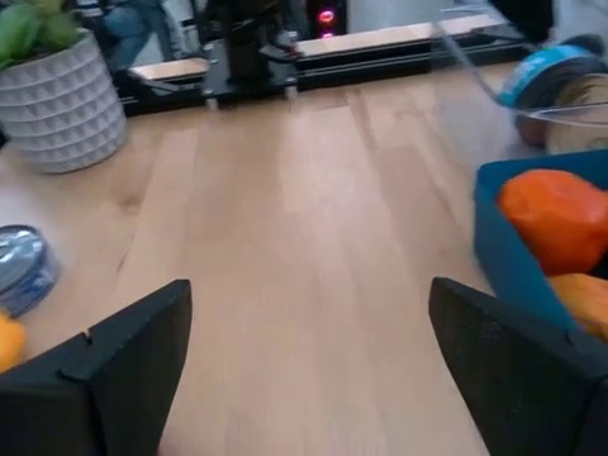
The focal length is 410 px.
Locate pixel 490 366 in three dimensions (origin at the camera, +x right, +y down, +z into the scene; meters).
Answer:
(0.037, 0.028, 0.085)

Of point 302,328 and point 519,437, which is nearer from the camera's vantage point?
point 519,437

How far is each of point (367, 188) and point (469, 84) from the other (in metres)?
0.120

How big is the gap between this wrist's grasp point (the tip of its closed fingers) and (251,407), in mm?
170

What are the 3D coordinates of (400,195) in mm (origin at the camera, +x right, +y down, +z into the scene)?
(87, -29, 382)

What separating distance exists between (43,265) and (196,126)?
266mm

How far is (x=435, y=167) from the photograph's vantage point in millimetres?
407

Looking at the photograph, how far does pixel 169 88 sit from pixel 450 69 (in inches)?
14.05

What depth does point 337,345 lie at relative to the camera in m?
0.275

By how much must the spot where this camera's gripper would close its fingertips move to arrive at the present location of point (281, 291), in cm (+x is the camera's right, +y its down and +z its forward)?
(-2.0, 3.0, 20.3)

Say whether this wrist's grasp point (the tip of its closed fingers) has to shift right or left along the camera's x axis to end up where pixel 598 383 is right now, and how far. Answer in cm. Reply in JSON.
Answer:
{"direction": "right", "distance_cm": 3.9}

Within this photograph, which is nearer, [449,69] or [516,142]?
[516,142]

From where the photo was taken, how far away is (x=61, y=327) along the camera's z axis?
0.304 metres

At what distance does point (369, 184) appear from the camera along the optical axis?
0.399 metres

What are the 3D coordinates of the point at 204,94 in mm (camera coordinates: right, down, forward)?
(-132, -177, 536)

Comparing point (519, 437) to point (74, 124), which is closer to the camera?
point (519, 437)

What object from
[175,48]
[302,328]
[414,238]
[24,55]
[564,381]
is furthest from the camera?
[175,48]

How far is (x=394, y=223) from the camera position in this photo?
0.356 m

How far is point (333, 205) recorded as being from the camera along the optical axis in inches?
14.94

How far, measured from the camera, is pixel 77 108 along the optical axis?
42.7 centimetres

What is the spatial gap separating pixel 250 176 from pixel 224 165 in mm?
40

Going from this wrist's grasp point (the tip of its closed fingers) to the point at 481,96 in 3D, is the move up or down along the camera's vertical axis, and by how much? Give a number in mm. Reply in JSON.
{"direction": "up", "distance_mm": 116}

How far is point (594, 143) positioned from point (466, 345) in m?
0.289

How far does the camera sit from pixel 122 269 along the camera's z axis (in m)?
0.344

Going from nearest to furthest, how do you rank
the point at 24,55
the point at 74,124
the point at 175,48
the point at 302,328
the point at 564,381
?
the point at 564,381
the point at 302,328
the point at 24,55
the point at 74,124
the point at 175,48

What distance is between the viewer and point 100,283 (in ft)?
1.094

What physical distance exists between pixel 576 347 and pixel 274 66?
547mm
